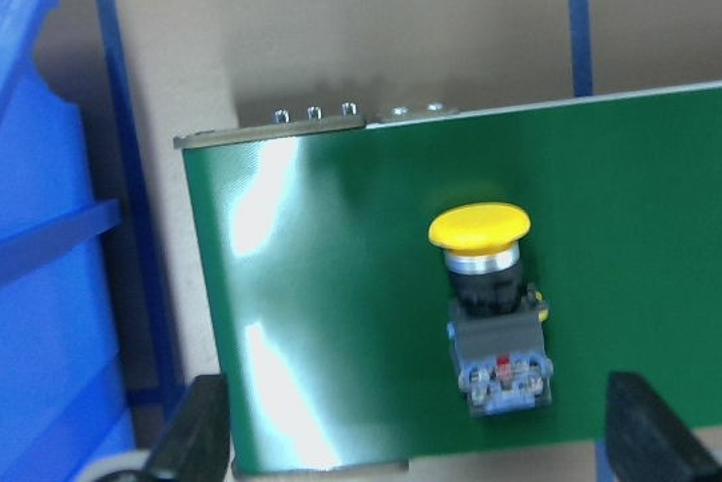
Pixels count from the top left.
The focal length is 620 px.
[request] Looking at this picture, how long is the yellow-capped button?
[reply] The length of the yellow-capped button is about 4.0 centimeters.
